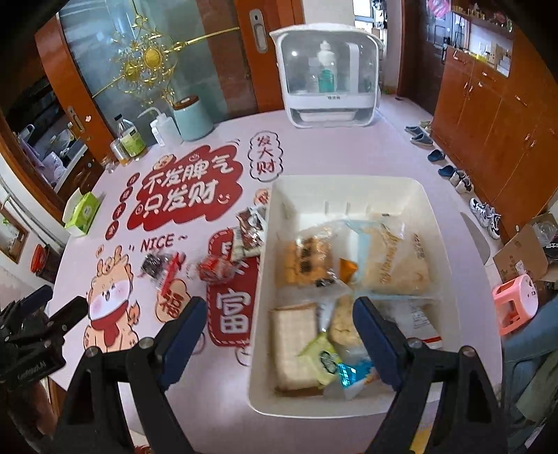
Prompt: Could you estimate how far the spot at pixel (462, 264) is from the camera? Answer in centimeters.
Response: Depth: 28cm.

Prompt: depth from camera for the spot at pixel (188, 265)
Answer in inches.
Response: Somewhere near 14in.

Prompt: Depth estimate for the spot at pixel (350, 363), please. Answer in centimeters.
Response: About 23cm from the camera.

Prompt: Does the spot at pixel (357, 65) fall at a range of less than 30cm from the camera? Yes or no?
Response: no

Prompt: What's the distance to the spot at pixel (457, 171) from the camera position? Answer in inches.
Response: The depth is 48in.

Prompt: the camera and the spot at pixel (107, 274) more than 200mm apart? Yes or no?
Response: yes

